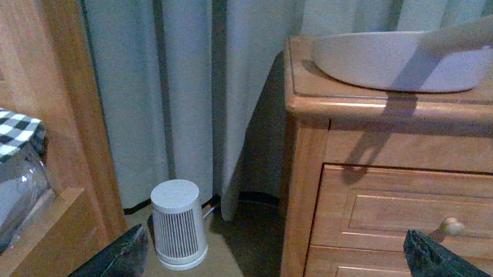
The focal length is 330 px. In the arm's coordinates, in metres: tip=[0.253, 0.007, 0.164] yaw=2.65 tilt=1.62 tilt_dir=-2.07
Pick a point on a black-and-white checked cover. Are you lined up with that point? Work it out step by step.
Black-and-white checked cover: at (11, 130)
Spot straight below the gripper: below the image
Gap right in the image ≈ -0.226 m
Gap up in the image ≈ 0.204 m
Image right, in the arm's axes = (cos(yaw), sin(yaw)) = (cos(2.65), sin(2.65)) = (-0.882, 0.472)
Image up, in the arm's axes = (-sin(yaw), cos(yaw)) = (-0.472, -0.882)
Move = gap right × image right + gap up × image up = -0.226 × (-0.882, 0.472) + 0.204 × (-0.472, -0.882) = (0.103, -0.287) m
Goal = tip + move = (0.253, 0.007) + (0.103, -0.287) = (0.356, -0.280) m
Length of the move = √(0.103² + (-0.287)²) = 0.305 m
Lined up (within 0.02 m)? 0.305 ≥ 0.02, so no
